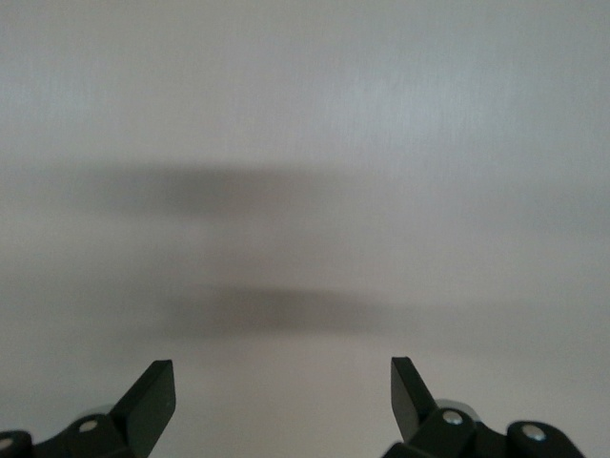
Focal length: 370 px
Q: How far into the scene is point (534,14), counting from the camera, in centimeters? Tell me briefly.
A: Point (534,14) appears at a camera distance of 20 centimeters.
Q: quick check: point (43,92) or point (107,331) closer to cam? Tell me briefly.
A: Of point (43,92) and point (107,331), the shallower in depth is point (43,92).
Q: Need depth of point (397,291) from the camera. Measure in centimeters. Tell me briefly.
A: The range from the camera to point (397,291) is 24 centimeters.
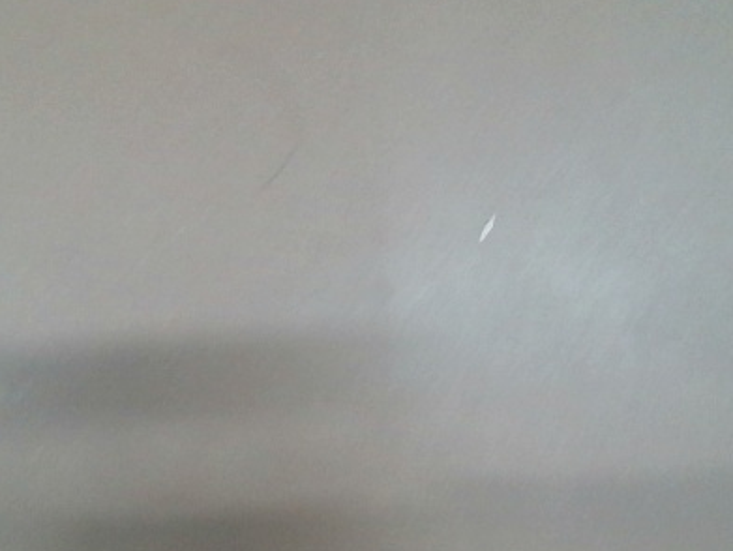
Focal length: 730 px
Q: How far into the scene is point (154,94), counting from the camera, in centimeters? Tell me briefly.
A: Point (154,94) appears at a camera distance of 29 centimeters.
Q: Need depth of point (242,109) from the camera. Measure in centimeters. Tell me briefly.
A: The range from the camera to point (242,109) is 29 centimeters.
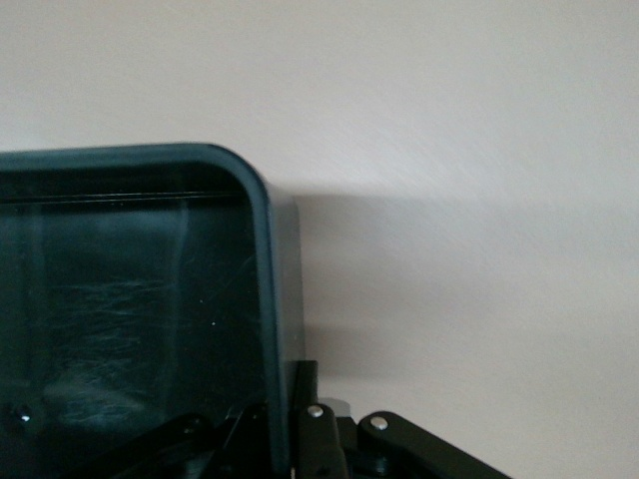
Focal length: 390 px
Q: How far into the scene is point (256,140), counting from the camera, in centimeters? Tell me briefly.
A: Point (256,140) appears at a camera distance of 21 centimeters.
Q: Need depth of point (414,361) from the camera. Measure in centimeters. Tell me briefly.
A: The range from the camera to point (414,361) is 22 centimeters.
